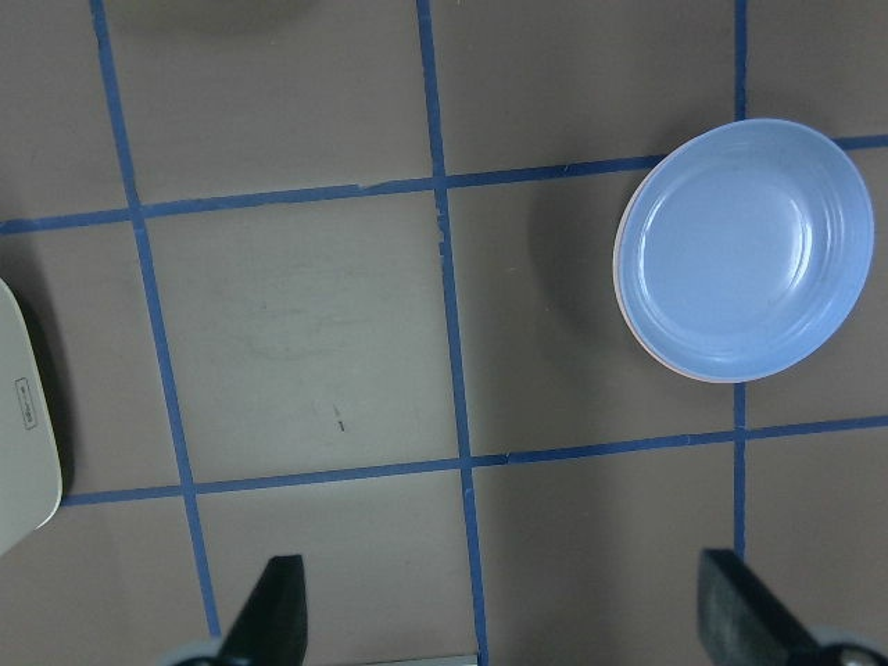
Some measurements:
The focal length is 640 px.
| alignment offset from the gripper's centerline to the blue plate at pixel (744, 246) | 226 millimeters to the right, 88 millimeters up. |
| the blue plate distance along gripper axis | 377 millimeters. |
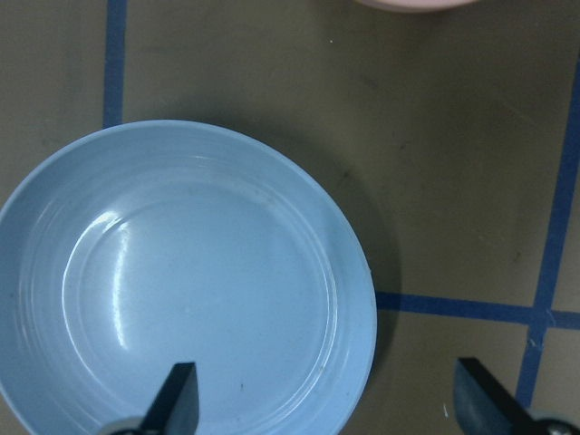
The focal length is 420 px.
| alignment offset from the gripper's centerline to the blue plate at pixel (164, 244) | 79 millimeters to the left, 37 millimeters up. |
| the blue plate distance along gripper axis | 66 millimeters. |
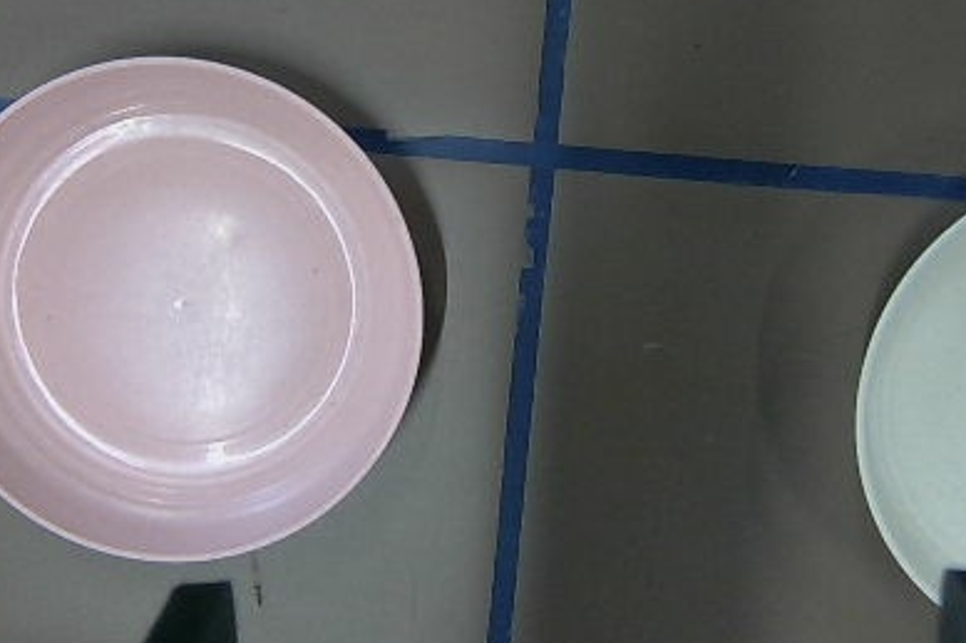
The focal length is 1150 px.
| the pink plate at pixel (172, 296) distance along gripper axis | 316 millimeters. |
